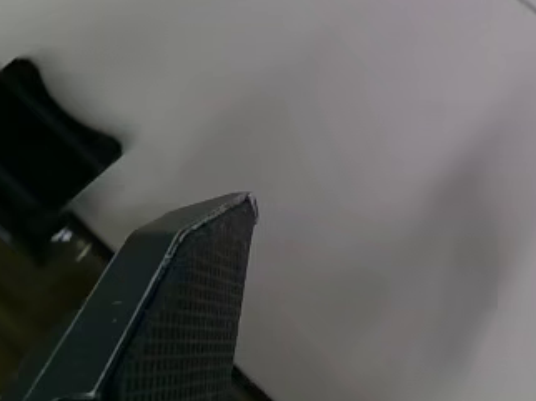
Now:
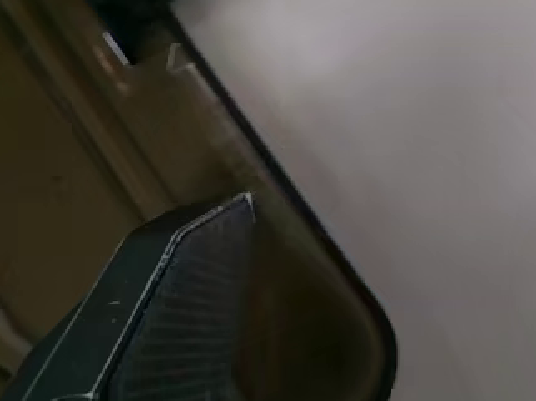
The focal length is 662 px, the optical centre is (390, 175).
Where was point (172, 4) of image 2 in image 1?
[70, 206]
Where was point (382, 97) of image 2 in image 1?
[266, 251]
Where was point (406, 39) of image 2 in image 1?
[276, 198]
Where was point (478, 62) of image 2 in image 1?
[338, 206]
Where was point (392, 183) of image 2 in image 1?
[289, 323]
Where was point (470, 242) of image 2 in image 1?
[363, 357]
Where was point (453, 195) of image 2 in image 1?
[341, 321]
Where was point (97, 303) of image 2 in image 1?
on the gripper
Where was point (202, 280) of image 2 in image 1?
on the gripper
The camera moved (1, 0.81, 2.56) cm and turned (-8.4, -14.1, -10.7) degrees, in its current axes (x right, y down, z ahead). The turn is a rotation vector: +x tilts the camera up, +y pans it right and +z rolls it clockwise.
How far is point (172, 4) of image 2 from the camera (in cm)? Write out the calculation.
Same point in image 1: (70, 206)
Lens distortion: small
Without the rotation = (70, 206) rotated by (8.4, 14.1, 10.7) degrees = (259, 69)
Shift in x = 259 - 172 = 87 px
Pixels from centre = 259 - 390 = -131 px
Depth = (focal length · move right - pixels from centre · move ahead) / shift = (662 · 1 - (-131) · 2.56) / 87 = (662 - (-335.36)) / 87 = 997.36 / 87 = 11.5 cm
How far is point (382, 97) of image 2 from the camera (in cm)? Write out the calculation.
Same point in image 1: (266, 251)
Lens distortion: small
Without the rotation = (266, 251) rotated by (8.4, 14.1, 10.7) degrees = (427, 144)
Shift in y = 144 - 97 = 47 px
Pixels from centre = 144 - 175 = -31 px
Depth = (focal length · move down - pixels from centre · move ahead) / shift = (662 · 0.81 - (-31) · 2.56) / 47 = (536.22 - (-79.36)) / 47 = 615.58 / 47 = 13.1 cm
